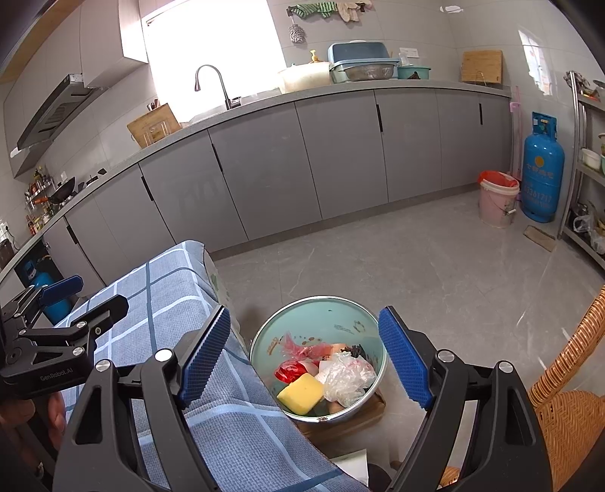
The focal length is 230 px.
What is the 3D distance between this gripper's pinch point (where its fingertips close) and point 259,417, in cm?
16.8

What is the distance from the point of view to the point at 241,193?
3.731 feet

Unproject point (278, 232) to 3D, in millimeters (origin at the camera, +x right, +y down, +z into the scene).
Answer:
(-139, -89, 1292)

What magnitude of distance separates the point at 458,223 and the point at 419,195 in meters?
0.304

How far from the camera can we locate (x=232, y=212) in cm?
118.3

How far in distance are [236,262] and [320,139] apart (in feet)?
2.626

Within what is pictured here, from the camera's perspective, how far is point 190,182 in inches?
41.61

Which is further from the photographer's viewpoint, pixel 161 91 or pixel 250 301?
pixel 161 91

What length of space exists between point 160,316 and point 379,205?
123.9 centimetres

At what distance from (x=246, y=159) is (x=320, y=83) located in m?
0.525

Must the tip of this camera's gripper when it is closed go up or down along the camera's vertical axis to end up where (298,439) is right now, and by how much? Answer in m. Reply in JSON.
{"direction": "down", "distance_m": 0.182}

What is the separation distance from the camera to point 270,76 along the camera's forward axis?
1264 mm

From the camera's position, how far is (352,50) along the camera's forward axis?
1.046m

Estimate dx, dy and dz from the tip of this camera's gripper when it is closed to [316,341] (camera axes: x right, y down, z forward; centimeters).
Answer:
(2.7, 16.0, 33.6)

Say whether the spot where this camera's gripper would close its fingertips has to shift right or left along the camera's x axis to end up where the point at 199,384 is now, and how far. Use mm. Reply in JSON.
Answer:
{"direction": "left", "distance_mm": 41}

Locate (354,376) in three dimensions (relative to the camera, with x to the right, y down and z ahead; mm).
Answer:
(75, 184, 297)

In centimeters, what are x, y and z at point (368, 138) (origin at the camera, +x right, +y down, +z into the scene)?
(33.2, -56.1, 106.5)

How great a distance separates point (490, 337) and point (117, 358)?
3.272 feet

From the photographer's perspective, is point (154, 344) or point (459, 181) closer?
point (154, 344)

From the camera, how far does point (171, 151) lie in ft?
3.118

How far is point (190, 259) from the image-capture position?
48.6 centimetres

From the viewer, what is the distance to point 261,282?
1109 mm

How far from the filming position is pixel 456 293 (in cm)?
76.7

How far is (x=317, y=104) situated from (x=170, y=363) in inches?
44.90

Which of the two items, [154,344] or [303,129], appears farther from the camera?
[303,129]

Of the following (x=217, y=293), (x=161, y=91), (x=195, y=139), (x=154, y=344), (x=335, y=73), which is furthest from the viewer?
(x=161, y=91)

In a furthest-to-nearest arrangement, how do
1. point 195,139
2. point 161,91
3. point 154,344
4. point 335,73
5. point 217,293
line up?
1. point 161,91
2. point 335,73
3. point 195,139
4. point 217,293
5. point 154,344
